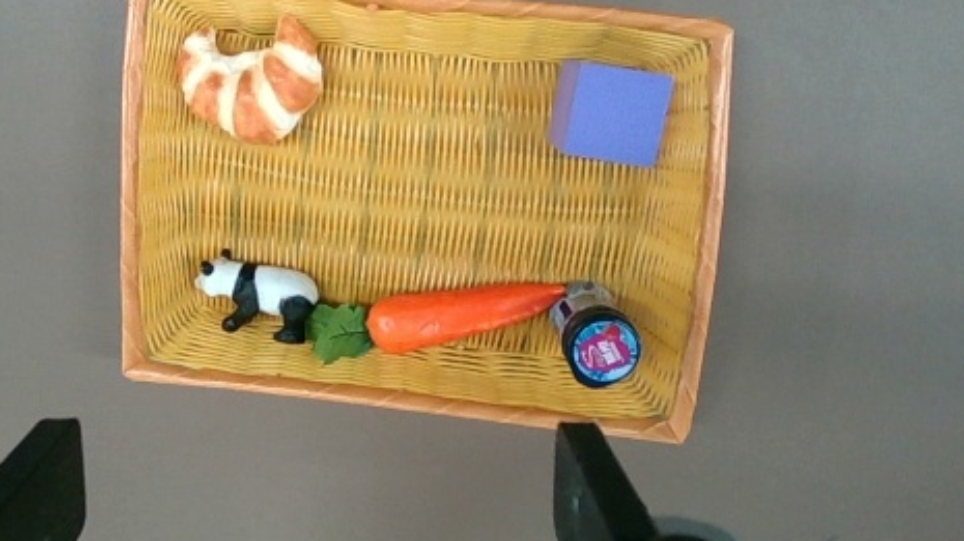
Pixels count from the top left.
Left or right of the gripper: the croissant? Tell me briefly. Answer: Easy: left.
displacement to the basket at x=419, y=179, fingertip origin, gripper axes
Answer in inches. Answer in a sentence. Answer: Travel 1.8 inches to the right, 0.6 inches up and 17.0 inches forward.
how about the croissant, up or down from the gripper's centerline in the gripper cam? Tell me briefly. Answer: Looks like up.
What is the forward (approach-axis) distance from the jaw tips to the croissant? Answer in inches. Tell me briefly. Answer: 15.4 inches ahead.
